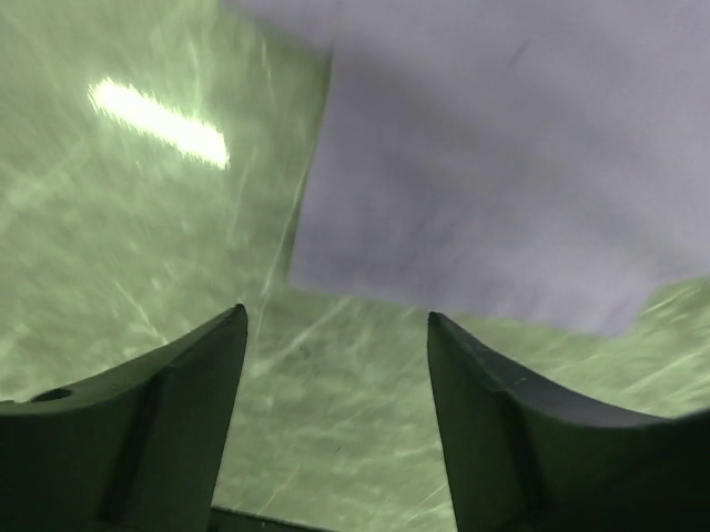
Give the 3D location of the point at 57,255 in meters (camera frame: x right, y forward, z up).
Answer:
(-0.132, 0.191, 0.006)

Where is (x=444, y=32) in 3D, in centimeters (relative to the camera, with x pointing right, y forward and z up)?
(3.4, 16.3, 8.9)

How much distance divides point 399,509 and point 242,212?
0.809 ft

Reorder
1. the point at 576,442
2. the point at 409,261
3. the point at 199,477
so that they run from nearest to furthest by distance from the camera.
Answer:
the point at 576,442 → the point at 199,477 → the point at 409,261

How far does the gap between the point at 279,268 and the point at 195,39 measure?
99 millimetres

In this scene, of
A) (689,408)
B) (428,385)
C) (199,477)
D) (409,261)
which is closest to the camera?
(199,477)

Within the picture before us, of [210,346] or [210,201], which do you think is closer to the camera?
[210,346]

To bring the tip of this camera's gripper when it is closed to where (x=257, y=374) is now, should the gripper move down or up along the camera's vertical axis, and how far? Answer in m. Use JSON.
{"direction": "down", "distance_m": 0.039}

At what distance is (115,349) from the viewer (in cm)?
21.8

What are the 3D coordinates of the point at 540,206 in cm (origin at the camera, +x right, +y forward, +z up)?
(8.8, 20.4, 2.9)

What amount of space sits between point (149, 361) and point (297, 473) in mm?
215

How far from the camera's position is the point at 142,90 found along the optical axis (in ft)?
0.533

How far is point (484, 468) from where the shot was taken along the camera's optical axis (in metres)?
0.085

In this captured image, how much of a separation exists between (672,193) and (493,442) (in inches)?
7.27

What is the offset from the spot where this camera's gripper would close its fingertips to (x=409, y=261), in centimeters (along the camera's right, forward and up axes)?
(3.3, 6.2, 2.1)

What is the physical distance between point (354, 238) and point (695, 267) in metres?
0.181

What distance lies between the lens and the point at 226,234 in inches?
7.66

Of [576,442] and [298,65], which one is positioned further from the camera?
[298,65]

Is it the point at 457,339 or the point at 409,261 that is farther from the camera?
the point at 409,261

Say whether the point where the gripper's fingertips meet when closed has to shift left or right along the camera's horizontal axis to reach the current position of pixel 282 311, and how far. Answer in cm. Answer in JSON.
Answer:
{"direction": "left", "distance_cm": 3.0}

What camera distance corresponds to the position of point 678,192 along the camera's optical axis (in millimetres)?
199

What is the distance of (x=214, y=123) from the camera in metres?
0.171

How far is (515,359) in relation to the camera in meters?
0.251

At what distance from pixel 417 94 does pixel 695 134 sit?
125 millimetres

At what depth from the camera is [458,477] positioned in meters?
0.105

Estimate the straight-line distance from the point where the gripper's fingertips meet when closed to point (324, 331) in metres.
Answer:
0.079

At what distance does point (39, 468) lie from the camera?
0.055 m
